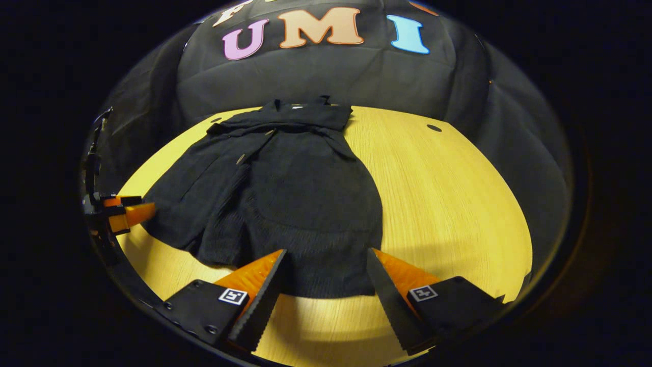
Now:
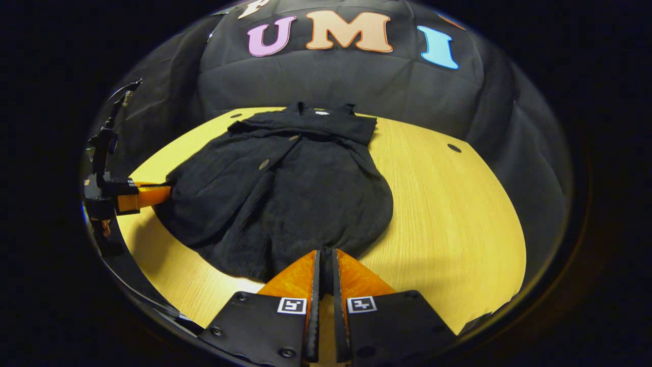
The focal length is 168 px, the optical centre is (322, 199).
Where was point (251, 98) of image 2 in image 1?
[231, 101]
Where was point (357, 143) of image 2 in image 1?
[331, 130]
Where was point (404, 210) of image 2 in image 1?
[382, 188]
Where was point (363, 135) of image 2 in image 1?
[337, 122]
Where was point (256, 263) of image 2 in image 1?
[231, 248]
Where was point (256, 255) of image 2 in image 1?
[231, 241]
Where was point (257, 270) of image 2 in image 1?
[232, 255]
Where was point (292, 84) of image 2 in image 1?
[268, 83]
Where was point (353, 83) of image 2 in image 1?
[327, 76]
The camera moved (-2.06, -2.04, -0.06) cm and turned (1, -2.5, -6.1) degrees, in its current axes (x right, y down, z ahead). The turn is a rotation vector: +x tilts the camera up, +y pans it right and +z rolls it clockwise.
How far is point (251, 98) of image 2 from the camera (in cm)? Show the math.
In image 1: (231, 101)
Lens distortion: too large to triangulate
Depth by eye ≈ 64.8 cm
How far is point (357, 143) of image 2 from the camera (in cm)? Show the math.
In image 1: (331, 130)
Lens distortion: too large to triangulate
Depth by eye ≈ 31.5 cm
